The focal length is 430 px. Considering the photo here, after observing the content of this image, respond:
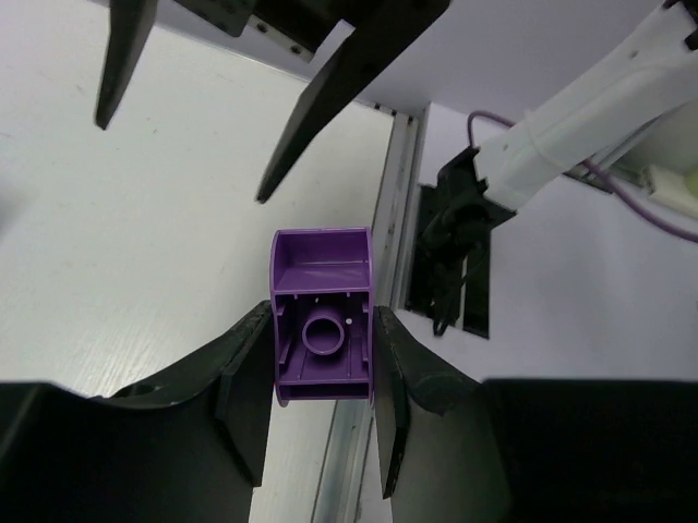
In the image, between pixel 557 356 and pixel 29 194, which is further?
pixel 557 356

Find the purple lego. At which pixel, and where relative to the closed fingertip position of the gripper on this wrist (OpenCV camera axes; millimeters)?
(320, 272), offset (-2, -14, -3)

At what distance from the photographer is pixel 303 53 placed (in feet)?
0.757

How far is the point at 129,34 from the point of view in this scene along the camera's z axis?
0.166 m

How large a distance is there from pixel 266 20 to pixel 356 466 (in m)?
0.386

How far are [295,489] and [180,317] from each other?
0.202 metres

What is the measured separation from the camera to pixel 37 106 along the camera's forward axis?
505 mm

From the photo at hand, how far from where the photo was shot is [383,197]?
0.597 m

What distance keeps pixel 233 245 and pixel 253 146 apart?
154 millimetres

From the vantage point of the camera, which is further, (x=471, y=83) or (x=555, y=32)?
(x=471, y=83)

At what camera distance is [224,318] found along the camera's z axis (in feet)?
1.477

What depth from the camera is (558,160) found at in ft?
1.254

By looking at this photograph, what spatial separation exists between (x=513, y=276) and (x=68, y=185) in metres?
0.564

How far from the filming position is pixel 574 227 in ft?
2.220

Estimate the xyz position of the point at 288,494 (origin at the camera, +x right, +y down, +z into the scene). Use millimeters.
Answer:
(-48, 211, 392)

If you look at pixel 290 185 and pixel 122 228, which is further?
pixel 290 185

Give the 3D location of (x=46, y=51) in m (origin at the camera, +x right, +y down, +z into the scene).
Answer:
(-0.380, -0.276, 0.546)

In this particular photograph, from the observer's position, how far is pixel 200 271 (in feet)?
1.533
